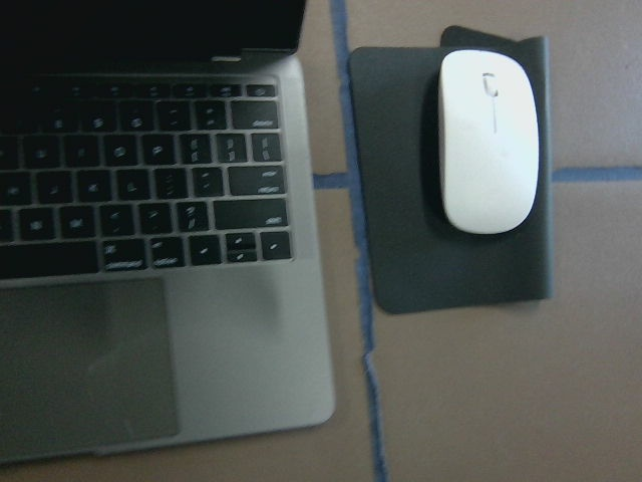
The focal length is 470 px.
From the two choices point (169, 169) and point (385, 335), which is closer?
point (169, 169)

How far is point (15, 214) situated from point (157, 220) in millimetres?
69

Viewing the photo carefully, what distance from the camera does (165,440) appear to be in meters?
0.245

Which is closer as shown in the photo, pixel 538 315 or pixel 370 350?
pixel 370 350

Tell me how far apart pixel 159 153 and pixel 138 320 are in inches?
3.54

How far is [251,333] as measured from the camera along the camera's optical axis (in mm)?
256

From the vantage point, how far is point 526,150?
10.68 inches

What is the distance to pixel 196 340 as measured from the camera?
251mm

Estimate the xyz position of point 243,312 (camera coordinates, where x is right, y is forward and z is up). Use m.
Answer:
(-0.043, 0.256, -0.038)

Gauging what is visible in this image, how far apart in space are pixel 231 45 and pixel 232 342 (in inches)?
6.37

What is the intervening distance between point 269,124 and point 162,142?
0.059 metres

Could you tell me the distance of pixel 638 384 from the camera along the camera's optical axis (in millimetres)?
303

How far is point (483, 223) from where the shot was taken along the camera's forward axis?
0.277 meters

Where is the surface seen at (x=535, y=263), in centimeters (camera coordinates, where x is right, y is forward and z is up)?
(13.5, 29.4, -1.3)

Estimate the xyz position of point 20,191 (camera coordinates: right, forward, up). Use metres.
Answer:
(-0.153, 0.237, 0.027)

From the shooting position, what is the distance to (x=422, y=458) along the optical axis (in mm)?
273

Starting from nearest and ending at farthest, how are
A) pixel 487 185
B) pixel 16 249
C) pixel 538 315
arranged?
1. pixel 16 249
2. pixel 487 185
3. pixel 538 315

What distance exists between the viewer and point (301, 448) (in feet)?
0.853

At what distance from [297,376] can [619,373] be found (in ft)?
0.692

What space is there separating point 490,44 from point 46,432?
339 millimetres

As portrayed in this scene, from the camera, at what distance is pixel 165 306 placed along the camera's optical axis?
0.816 ft

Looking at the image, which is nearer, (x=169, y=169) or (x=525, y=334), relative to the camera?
(x=169, y=169)

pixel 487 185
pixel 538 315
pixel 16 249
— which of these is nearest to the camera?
pixel 16 249
